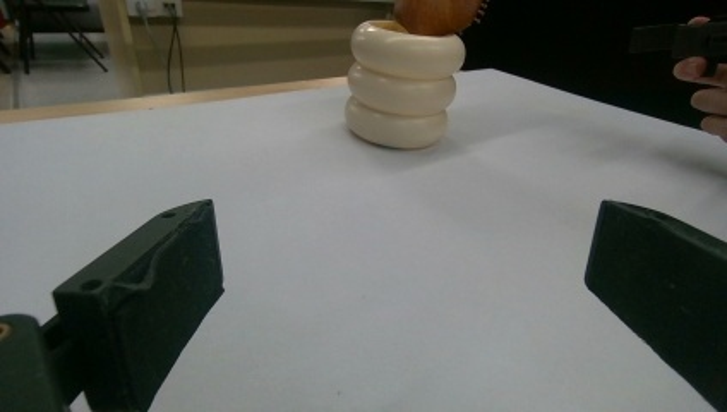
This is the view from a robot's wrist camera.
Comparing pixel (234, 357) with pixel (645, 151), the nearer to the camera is pixel (234, 357).
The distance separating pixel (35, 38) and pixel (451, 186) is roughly 4.121 m.
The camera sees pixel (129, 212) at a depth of 0.235 m.
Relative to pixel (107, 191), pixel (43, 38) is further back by 2.823 m.
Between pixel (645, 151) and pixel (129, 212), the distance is 0.516 m.
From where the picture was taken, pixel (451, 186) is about 0.309 m away.
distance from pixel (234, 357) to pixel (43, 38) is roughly 4.169 m
